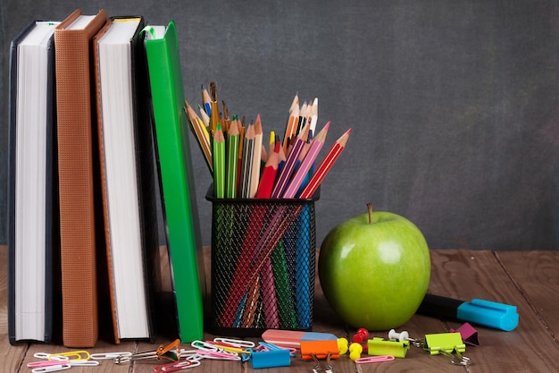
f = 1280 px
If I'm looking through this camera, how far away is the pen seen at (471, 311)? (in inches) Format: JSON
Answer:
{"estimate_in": 38.2}
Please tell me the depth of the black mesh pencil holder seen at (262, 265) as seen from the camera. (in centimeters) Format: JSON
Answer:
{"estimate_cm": 92.6}
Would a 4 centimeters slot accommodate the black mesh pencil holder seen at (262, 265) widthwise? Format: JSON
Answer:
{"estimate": false}
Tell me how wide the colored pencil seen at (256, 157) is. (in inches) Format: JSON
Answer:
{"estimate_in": 0.2}
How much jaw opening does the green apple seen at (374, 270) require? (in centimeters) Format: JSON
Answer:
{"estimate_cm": 8.1}
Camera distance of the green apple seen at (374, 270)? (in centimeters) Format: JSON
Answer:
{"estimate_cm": 92.4}
